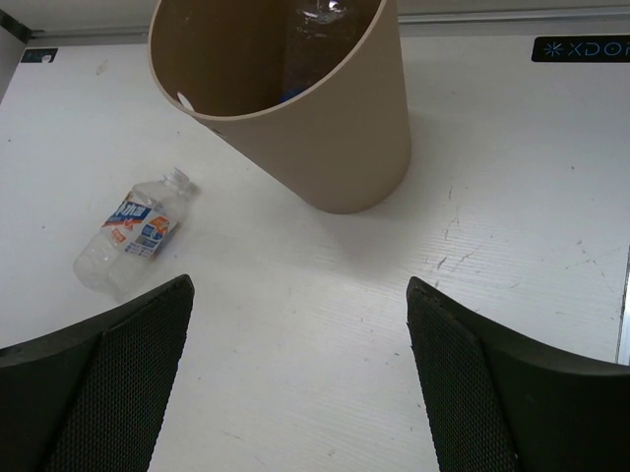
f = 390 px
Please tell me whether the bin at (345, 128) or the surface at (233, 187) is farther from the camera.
The surface at (233, 187)
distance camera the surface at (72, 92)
731 mm
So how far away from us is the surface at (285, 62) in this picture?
376 mm
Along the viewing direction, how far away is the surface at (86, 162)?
665 mm
